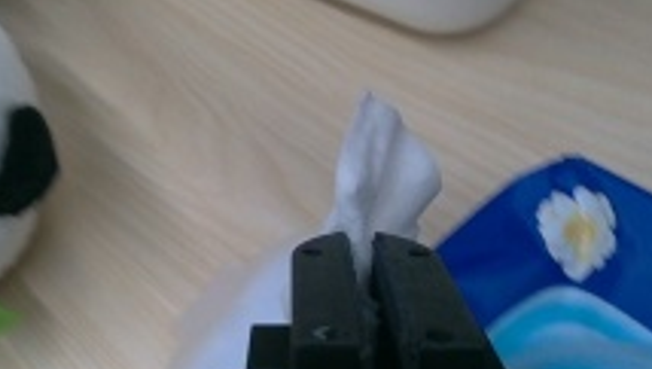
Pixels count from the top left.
What's the depth to pixel (7,352), in inches? Answer: 9.2
Looking at this photo, what's the depth of pixel (507,120), in inches? Answer: 10.2
In three-dimensional space, how far apart are pixel (470,364) and pixel (629,150), in inches? Answer: 7.8
Which of pixel (470,364) and pixel (312,224) is at the greater distance from the camera? Answer: pixel (312,224)
